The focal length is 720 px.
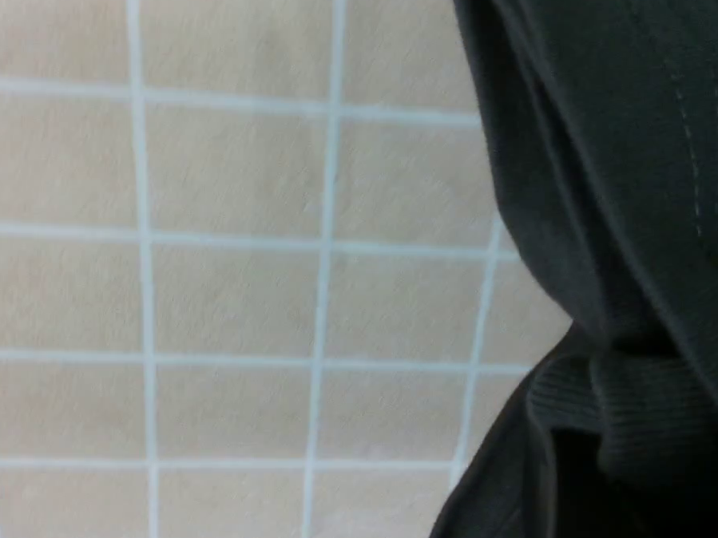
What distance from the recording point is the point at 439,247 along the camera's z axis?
20.1 cm

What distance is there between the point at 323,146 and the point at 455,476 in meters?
0.12

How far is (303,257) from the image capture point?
19.7 centimetres

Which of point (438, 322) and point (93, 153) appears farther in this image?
point (438, 322)

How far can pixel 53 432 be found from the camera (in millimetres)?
212

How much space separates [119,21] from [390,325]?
0.346 ft

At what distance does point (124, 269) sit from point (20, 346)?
3.7 centimetres

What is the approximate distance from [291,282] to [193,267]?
27 mm

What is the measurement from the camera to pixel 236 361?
0.21m

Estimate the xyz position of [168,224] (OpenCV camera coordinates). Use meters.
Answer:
(-0.049, -0.012, 0.189)

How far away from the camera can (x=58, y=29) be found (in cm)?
16.8

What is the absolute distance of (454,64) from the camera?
18.0 cm

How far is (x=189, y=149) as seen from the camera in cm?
18.2

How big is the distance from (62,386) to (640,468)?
0.17m

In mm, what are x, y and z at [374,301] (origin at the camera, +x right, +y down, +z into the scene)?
(4, 9, 205)

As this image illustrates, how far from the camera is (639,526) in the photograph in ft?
0.28

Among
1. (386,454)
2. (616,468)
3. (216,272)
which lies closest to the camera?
(616,468)

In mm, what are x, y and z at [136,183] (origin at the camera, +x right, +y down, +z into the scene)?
(-56, -22, 184)

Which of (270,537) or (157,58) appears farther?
(270,537)

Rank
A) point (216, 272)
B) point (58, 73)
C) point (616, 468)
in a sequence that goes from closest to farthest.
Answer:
point (616, 468) < point (58, 73) < point (216, 272)

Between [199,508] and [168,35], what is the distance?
14.4cm

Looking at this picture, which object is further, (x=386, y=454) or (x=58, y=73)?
(x=386, y=454)

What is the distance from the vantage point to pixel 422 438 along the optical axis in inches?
8.93
